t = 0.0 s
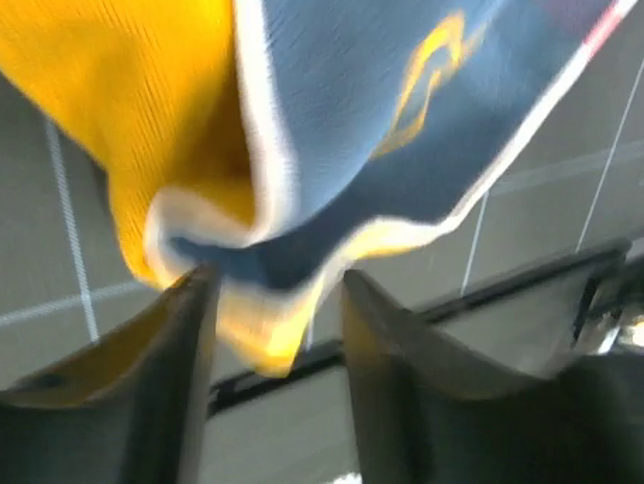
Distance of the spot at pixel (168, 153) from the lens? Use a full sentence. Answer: The camera depth at the spot at pixel (168, 153) is 173 mm.
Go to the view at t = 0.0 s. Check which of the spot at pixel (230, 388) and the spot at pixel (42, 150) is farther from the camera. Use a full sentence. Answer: Ranking the spot at pixel (230, 388) and the spot at pixel (42, 150) by depth, the farther comes out as the spot at pixel (230, 388).
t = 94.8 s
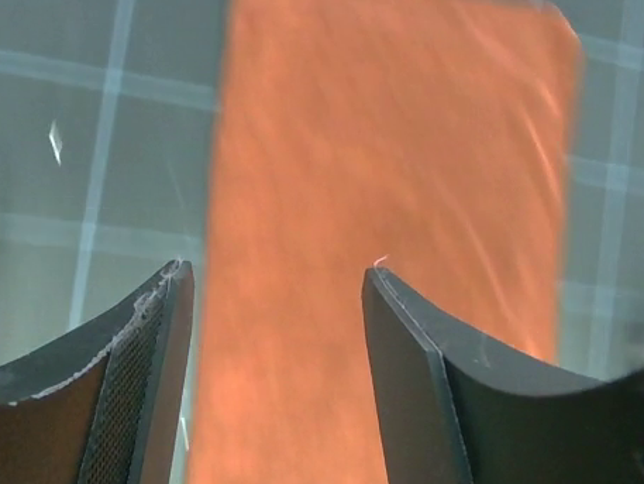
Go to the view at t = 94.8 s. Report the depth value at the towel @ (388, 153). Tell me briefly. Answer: The towel @ (388, 153) is at a depth of 424 mm.
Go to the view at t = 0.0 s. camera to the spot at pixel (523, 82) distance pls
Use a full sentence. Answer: Relative to the camera, the spot at pixel (523, 82) sits at a depth of 260 mm.
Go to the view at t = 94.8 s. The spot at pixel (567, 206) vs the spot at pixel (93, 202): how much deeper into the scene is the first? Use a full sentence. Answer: Relative to the camera, the spot at pixel (567, 206) is deeper than the spot at pixel (93, 202) by 108 mm.
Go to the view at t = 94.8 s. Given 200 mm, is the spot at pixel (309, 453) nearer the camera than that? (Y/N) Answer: N
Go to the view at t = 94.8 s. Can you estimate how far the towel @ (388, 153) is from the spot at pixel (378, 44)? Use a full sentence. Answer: Measured in 3D, the distance from the spot at pixel (378, 44) to the towel @ (388, 153) is 84 mm.
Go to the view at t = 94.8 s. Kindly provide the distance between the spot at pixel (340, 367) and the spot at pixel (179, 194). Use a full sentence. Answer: The estimated distance from the spot at pixel (179, 194) to the spot at pixel (340, 367) is 172 mm.
